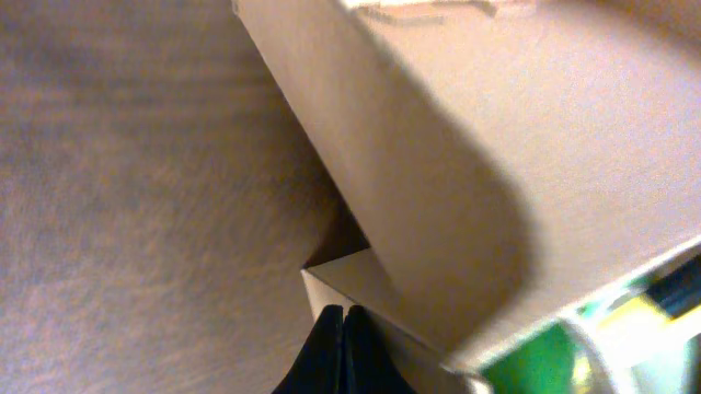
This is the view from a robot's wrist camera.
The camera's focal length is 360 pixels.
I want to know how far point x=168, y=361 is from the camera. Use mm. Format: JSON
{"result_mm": 130}
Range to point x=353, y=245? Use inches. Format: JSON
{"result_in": 6.3}
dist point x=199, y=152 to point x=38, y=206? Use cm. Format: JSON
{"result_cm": 5.3}
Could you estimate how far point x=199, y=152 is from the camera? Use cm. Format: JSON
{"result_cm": 13.6}
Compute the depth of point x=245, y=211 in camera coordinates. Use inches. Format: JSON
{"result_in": 5.6}
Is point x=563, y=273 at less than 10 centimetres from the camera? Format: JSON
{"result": true}
